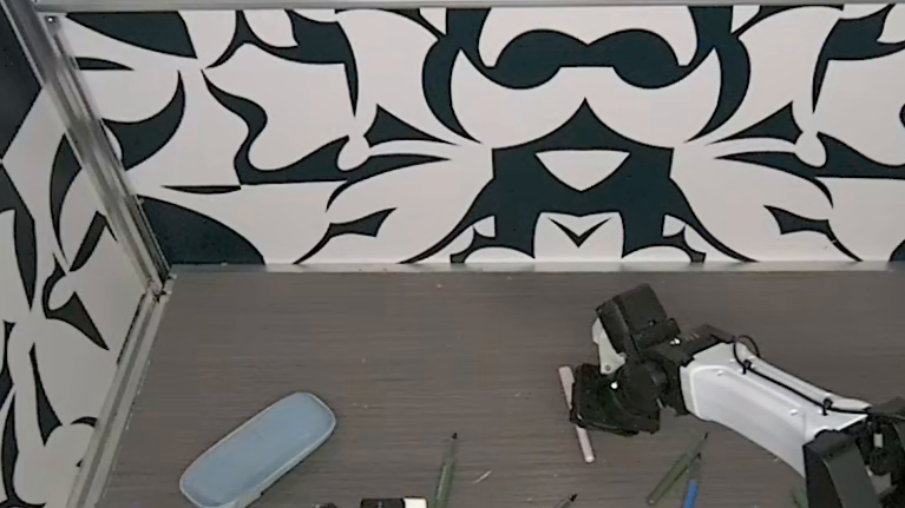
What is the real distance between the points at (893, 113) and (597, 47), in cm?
38.9
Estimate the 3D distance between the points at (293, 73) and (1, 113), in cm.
32.3
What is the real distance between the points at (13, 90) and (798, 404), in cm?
93.5
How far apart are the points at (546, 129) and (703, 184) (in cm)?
22.9
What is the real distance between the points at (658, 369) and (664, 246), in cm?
48.2
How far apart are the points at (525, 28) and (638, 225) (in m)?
0.332
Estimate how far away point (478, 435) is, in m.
1.057
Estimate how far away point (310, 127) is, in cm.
113.1
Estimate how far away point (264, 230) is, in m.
1.248
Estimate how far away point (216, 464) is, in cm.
100.9
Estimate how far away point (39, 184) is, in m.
1.036
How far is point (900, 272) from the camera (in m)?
1.277
